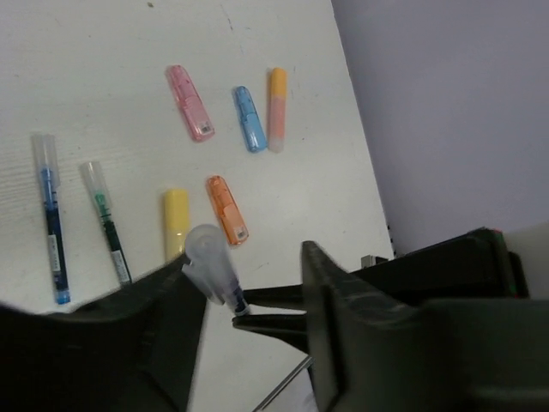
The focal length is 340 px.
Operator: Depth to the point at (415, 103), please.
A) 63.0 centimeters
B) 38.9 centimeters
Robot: A) 63.0 centimeters
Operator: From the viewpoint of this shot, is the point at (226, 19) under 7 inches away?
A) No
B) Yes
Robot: A) No
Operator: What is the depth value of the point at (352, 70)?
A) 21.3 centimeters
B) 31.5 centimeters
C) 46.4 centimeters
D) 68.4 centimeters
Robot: D) 68.4 centimeters
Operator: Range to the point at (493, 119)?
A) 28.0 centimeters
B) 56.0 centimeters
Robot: B) 56.0 centimeters
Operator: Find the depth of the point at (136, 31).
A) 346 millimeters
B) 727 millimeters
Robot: A) 346 millimeters
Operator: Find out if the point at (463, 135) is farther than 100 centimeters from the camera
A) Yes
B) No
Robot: B) No
